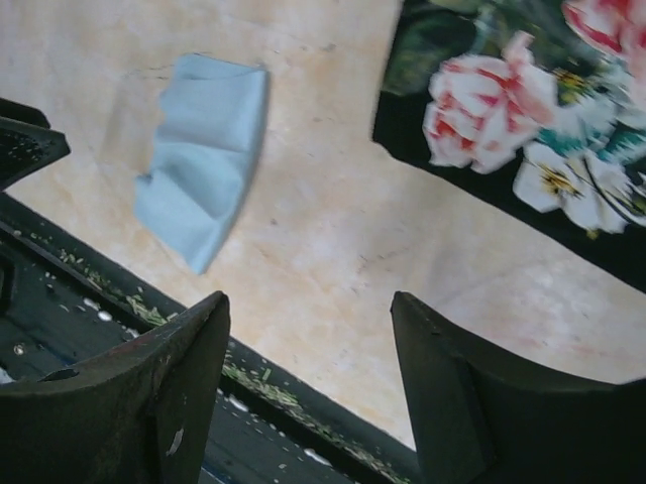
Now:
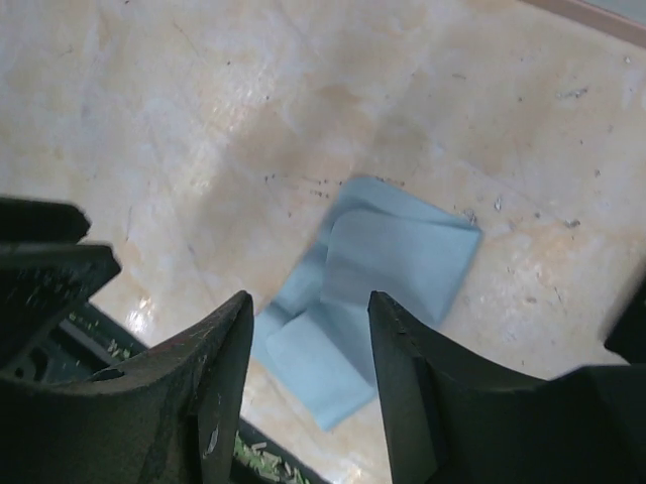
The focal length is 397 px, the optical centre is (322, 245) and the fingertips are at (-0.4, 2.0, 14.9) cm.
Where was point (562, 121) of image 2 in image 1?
out of view
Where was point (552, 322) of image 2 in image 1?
[336, 134]
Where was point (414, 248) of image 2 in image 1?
[226, 100]
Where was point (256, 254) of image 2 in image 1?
[130, 138]
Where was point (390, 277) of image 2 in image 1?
[215, 128]
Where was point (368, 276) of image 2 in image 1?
[199, 131]
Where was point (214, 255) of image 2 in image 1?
[105, 148]
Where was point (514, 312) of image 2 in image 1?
[308, 134]
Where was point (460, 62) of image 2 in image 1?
out of view
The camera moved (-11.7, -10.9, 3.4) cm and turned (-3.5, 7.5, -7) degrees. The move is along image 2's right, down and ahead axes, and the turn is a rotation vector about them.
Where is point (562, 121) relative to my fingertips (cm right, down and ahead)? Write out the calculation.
Same point in image 1: out of view, so can't triangulate
Depth ~ 16.2 cm
Right of the camera = (x - centre x) * depth / focal length = (562 - 322) * 16.2 / 397 = 9.8 cm
Down from the camera = (y - centre y) * depth / focal length = (121 - 245) * 16.2 / 397 = -5.1 cm
From the fingertips = (right, down, depth) - fingertips = (9.8, -5.1, 16.2) - (-0.4, 2.0, 14.9) = (10.2, -7.1, 1.3) cm
Between the fingers? no
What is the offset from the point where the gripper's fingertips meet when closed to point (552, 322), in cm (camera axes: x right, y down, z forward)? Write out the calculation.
Same point in image 1: (336, 134)
Lens distortion: small
With the camera's turn undone = (336, 134) rotated by (3.5, -7.5, 7) degrees = (299, 107)
Parallax in x = 299 - 552 = -253 px
Pixels from centre = 299 - 322 = -23 px
Depth = (focal length * move right - pixels from centre * move ahead) / parallax = (397 * (-11.7) - (-23) * 3.4) / (-253) = (-4644.9 - (-78.2)) / (-253) = -4566.7 / (-253) = 18.1 cm
Right of the camera = (x - centre x) * depth / focal length = (552 - 322) * 18.1 / 397 = 10.5 cm
Down from the camera = (y - centre y) * depth / focal length = (322 - 245) * 18.1 / 397 = 3.5 cm
From the fingertips = (right, down, depth) - fingertips = (10.5, 3.5, 18.1) - (-0.4, 2.0, 14.9) = (10.9, 1.5, 3.2) cm
Between the fingers? no
